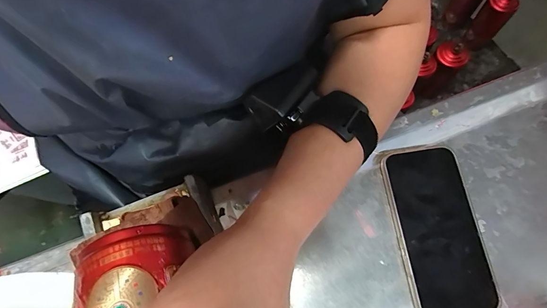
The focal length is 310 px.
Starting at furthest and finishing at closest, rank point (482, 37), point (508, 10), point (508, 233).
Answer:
1. point (482, 37)
2. point (508, 10)
3. point (508, 233)

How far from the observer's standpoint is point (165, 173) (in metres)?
0.310

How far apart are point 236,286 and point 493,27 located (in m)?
1.055

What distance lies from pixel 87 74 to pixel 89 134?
155mm

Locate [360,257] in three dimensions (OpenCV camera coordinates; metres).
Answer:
(0.082, 0.097, 0.288)

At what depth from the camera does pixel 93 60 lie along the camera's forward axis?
0.185 m

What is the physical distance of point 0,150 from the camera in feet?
2.007

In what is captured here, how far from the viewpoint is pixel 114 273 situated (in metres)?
0.188

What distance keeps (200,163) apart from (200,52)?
12.2cm

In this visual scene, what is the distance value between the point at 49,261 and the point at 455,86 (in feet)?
3.419

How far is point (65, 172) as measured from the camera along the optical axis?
0.374 metres

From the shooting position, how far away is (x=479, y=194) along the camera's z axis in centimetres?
30.2

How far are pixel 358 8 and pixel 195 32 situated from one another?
12.6cm

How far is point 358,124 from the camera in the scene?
234mm

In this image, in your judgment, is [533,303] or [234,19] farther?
[533,303]

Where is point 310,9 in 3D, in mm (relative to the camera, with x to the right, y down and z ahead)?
(26, -100, 222)

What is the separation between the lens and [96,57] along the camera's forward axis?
7.29 inches

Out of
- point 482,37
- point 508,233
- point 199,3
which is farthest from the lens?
point 482,37

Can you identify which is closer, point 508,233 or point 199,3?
point 199,3

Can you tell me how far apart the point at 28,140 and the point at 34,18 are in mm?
560

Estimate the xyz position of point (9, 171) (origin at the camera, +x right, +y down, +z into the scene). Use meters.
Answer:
(-0.467, 0.033, 0.590)

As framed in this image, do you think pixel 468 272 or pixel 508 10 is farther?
pixel 508 10

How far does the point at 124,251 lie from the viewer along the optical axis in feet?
0.649
